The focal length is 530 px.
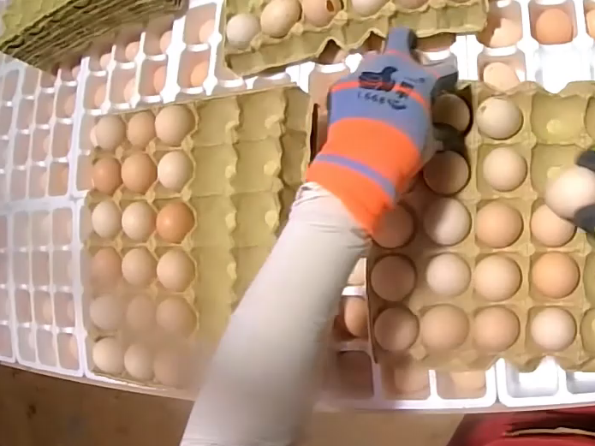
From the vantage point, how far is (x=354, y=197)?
345mm

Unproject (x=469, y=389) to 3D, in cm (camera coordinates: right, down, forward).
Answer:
(16.4, 17.1, 49.2)

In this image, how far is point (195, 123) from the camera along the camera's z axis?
1.720 feet

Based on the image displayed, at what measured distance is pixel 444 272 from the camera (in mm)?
451

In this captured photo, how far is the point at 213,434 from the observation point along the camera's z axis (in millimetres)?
323

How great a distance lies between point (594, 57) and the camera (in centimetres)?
45.0

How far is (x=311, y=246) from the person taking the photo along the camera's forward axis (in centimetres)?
34.2

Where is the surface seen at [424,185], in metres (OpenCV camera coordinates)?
(0.115, -0.034, 0.465)

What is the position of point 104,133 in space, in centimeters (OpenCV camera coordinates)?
(-22.7, -9.4, 56.5)

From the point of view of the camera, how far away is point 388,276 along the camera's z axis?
47.3 centimetres

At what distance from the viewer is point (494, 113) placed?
433 millimetres

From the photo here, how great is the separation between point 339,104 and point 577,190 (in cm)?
19.0

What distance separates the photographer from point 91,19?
24.53 inches

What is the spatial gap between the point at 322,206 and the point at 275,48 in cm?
27.8
